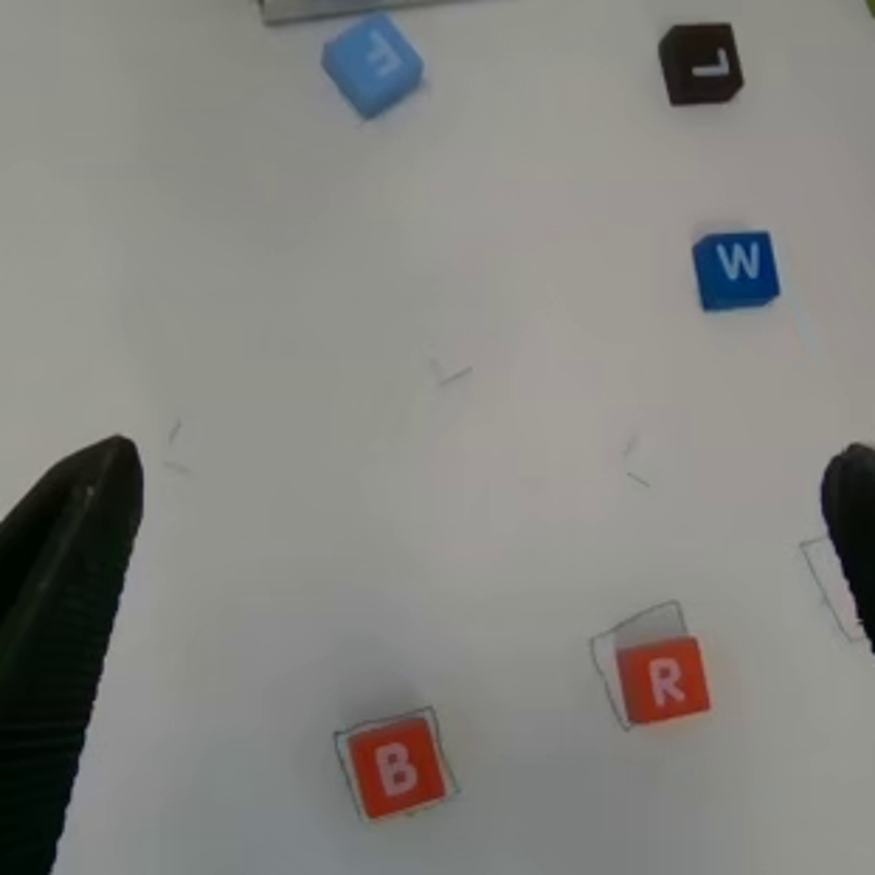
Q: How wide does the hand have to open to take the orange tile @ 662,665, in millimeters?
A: Approx. 34 millimeters
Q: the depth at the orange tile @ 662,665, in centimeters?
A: Approx. 36 centimeters
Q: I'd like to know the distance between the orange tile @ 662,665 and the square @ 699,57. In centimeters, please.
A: Approx. 26 centimeters
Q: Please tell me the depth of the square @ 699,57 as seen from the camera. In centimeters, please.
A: Approx. 39 centimeters
